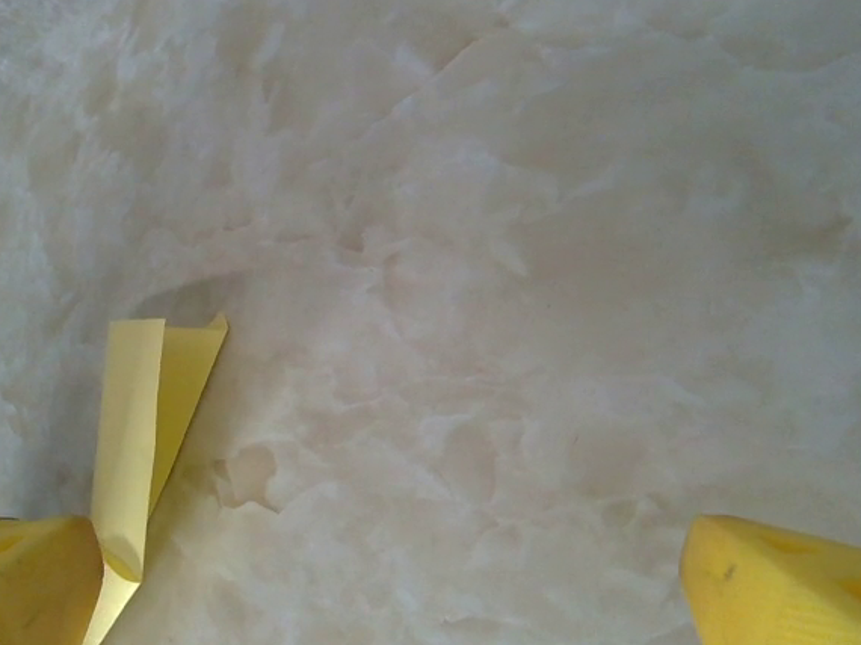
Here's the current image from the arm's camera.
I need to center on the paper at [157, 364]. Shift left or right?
My answer: left.
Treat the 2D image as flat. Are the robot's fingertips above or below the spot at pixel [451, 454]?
The robot's fingertips appear below the spot at pixel [451, 454] in the 2D image.
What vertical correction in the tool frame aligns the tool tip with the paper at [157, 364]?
You'd move 4.9 cm down.
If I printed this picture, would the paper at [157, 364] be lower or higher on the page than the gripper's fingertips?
In the picture, the paper at [157, 364] appears higher than the gripper's fingertips.
